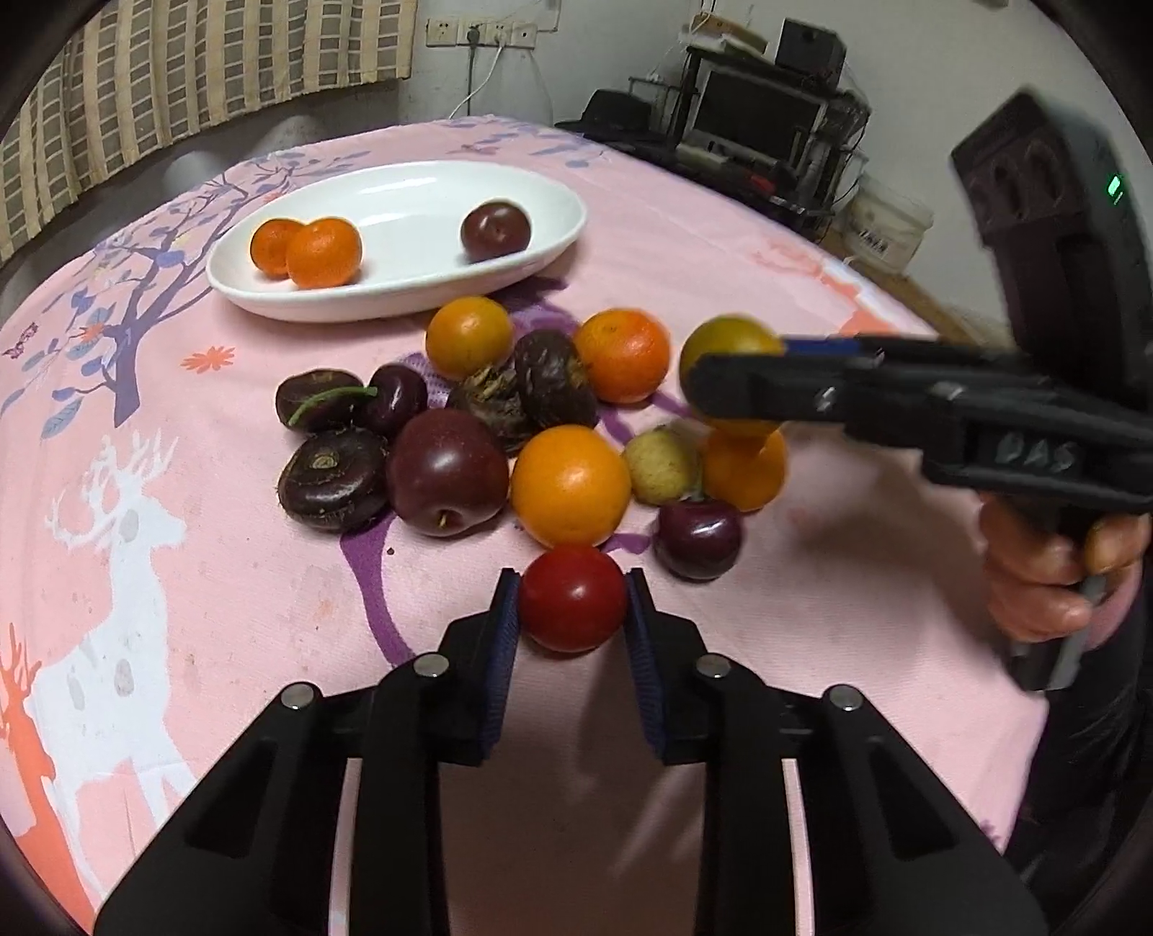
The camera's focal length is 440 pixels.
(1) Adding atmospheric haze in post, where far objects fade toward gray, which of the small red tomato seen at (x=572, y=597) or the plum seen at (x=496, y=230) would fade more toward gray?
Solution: the plum
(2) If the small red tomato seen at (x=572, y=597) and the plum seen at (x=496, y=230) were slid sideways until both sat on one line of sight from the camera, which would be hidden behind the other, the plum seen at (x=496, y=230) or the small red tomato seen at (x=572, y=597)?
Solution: the plum
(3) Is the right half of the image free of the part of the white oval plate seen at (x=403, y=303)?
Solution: yes
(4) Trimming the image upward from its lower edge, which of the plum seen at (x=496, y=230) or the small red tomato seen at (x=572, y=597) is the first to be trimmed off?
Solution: the small red tomato
